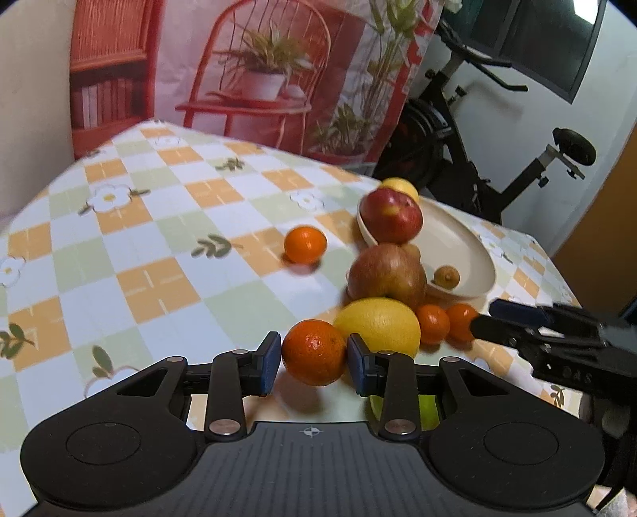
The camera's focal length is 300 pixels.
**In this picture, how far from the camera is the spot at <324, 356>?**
14.4 centimetres

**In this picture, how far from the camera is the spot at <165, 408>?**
6.2 centimetres

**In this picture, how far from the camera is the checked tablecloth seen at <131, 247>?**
23.3 centimetres

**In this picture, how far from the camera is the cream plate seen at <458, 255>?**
38.1 centimetres

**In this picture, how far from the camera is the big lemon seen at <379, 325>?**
18.7 centimetres

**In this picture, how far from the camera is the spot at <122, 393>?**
6.8 centimetres

